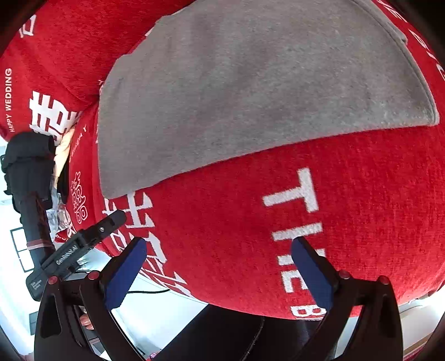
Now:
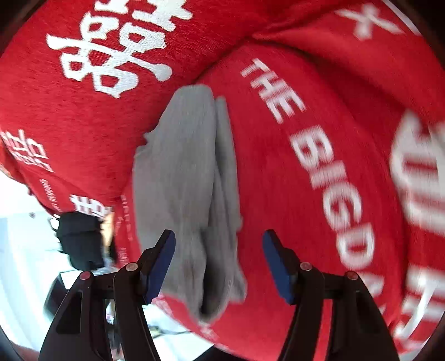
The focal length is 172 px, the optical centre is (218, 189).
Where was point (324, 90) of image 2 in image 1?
out of view
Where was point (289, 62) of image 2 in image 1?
out of view
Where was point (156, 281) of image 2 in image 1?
on the gripper
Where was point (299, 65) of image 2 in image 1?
out of view
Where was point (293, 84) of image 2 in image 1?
out of view
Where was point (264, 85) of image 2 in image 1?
out of view
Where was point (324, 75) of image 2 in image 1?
out of view
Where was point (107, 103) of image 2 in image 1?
out of view
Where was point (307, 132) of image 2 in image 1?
out of view
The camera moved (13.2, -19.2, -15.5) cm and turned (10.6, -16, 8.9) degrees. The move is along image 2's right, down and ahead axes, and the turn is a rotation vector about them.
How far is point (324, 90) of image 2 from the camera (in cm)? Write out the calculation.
Same point in image 1: out of view, so can't triangulate
Estimated depth ≈ 12.2 cm
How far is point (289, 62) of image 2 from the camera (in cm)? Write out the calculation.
Same point in image 1: out of view, so can't triangulate
Estimated depth ≈ 14.0 cm
